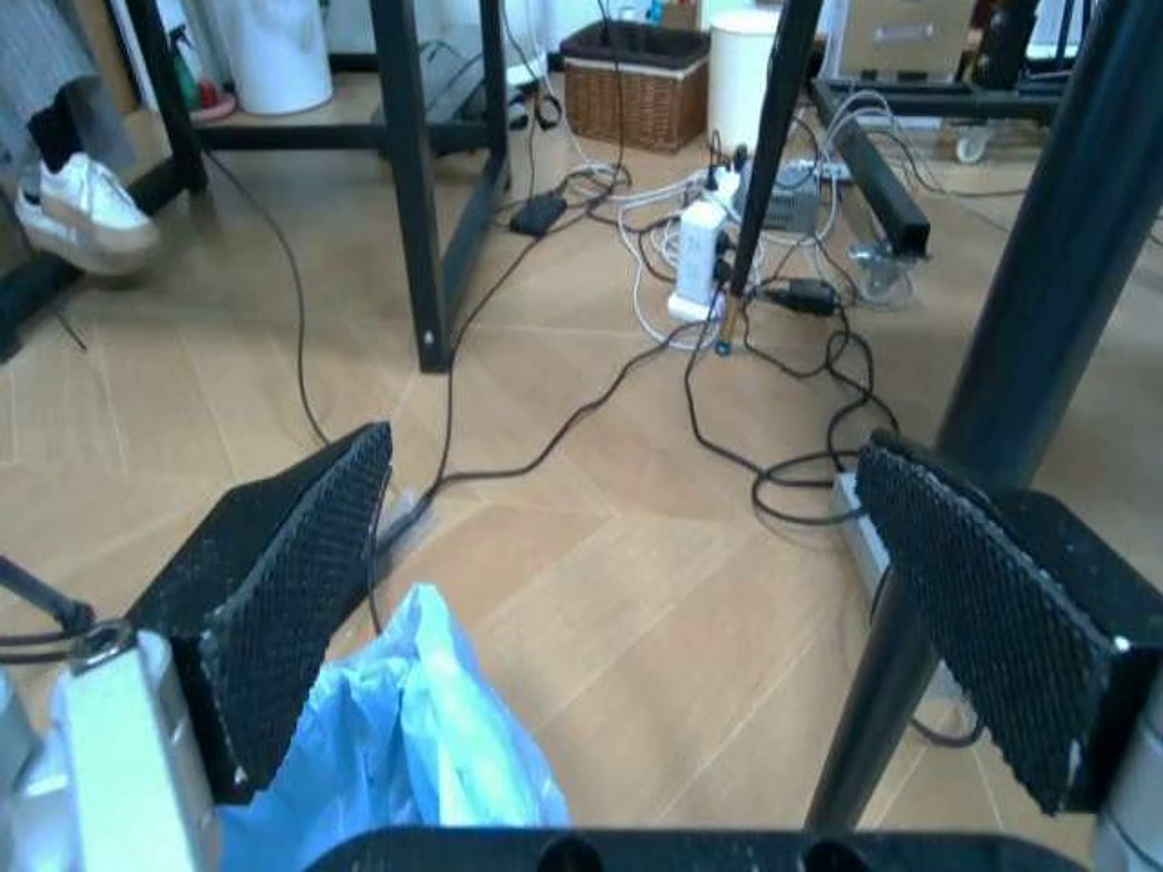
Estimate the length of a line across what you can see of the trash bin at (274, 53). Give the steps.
Real span ≈ 31.1 cm
Endpoints: (232, 60), (325, 46)
Apparent span = √((325 − 232)² + (60 − 46)²) = 94 px
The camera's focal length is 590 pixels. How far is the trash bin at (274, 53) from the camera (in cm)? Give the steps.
Depth = focal length × real span ÷ apparent span = 590 × 31.1 ÷ 94 = 195.2 cm
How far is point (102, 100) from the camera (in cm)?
111.5
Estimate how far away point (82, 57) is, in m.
1.048
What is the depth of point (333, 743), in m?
0.407
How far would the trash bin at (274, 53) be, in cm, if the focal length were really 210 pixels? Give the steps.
Depth = focal length × real span ÷ apparent span = 210 × 31.1 ÷ 94 = 69.5 cm
